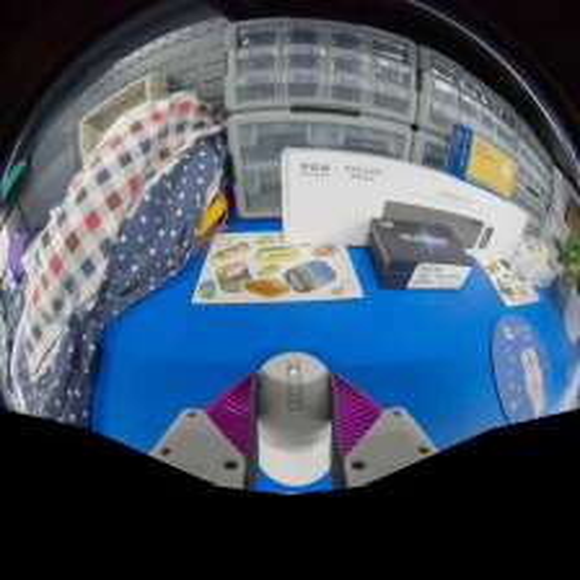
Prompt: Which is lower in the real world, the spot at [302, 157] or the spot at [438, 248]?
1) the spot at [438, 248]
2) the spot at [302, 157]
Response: 1

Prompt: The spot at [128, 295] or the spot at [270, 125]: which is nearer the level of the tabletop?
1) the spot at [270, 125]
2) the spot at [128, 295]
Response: 2

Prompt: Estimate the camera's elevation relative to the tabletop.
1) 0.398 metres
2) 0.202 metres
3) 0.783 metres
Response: 2

